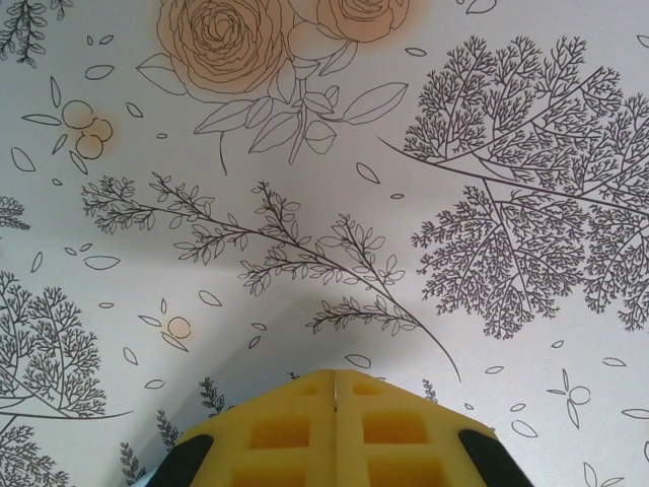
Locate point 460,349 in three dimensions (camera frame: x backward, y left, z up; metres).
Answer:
(-0.126, -0.043, -0.034)

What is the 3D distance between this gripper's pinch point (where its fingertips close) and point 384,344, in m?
0.04

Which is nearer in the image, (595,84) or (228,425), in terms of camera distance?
(228,425)

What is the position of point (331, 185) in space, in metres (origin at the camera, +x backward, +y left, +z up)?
(-0.120, -0.001, 0.018)

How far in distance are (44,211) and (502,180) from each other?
0.14m

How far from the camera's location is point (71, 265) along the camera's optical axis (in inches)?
4.92

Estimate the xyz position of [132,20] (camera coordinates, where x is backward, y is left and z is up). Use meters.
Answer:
(-0.115, 0.057, 0.066)

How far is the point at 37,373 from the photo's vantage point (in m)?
0.13

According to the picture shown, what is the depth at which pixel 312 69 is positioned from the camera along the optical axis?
0.379ft

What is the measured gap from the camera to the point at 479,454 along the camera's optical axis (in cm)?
5.7

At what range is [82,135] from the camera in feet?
0.39

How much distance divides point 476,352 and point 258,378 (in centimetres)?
7.1

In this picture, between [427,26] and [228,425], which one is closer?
[228,425]

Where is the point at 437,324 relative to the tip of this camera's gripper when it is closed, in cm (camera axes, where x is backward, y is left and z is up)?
(-3.2, -3.3, 0.9)

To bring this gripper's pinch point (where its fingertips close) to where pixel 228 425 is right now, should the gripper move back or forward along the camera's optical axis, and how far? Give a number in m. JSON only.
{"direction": "back", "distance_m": 0.027}

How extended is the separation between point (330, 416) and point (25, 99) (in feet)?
0.42

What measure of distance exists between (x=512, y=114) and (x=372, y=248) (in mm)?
57

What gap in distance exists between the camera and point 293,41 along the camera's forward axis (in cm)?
11.5

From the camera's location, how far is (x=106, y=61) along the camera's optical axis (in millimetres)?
116

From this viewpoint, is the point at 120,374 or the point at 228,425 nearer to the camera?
the point at 228,425

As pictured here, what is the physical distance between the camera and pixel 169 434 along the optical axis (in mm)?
132

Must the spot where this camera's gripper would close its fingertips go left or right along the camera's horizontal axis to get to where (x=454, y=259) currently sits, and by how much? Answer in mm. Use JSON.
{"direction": "right", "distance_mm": 38}

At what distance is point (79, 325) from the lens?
0.13 metres

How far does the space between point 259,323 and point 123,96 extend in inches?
3.17

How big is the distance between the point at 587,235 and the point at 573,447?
0.233 feet
